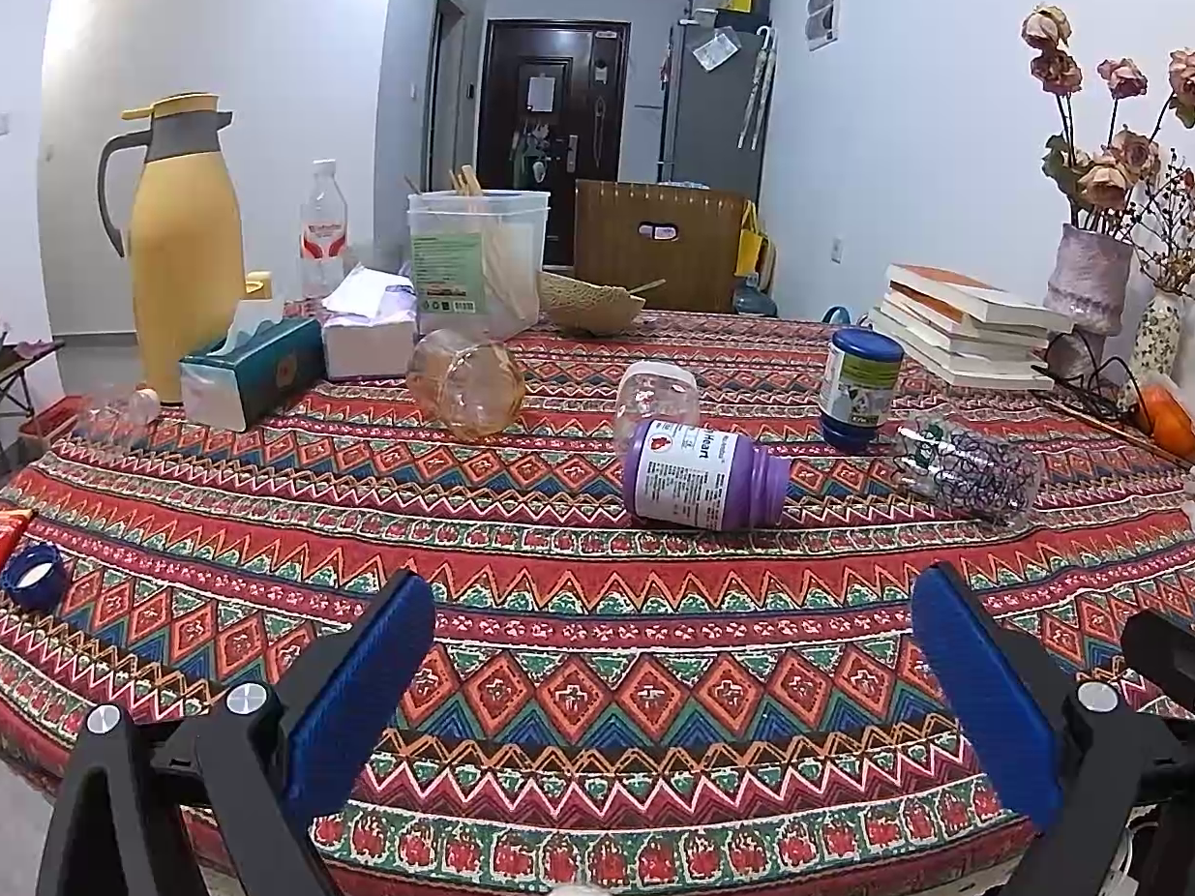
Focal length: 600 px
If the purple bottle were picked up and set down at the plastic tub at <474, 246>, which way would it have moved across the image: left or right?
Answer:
left
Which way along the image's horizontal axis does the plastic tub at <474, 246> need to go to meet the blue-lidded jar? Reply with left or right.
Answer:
right
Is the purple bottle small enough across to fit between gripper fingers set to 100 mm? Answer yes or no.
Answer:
yes
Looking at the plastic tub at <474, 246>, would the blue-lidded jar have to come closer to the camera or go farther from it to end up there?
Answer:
farther
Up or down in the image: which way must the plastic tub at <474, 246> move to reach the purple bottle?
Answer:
down
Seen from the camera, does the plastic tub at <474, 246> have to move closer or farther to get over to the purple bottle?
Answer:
closer
